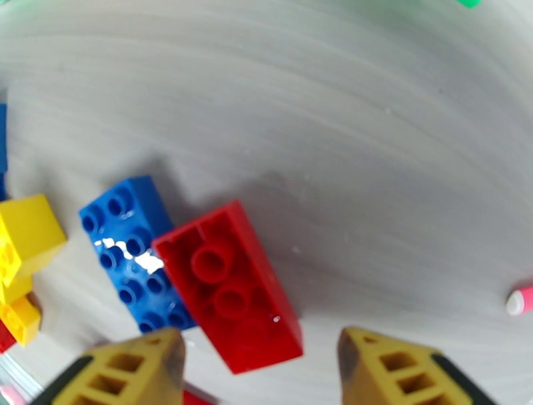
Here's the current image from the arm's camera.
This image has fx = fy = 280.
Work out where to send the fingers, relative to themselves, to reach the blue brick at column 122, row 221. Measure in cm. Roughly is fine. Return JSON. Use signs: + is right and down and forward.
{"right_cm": -6, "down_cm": -4, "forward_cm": 2}
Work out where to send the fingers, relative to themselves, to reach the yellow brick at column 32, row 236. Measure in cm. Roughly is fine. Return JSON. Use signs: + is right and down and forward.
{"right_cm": -11, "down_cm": -3, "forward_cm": 2}
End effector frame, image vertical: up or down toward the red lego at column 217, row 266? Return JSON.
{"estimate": "up"}
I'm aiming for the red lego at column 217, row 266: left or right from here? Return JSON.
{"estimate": "left"}
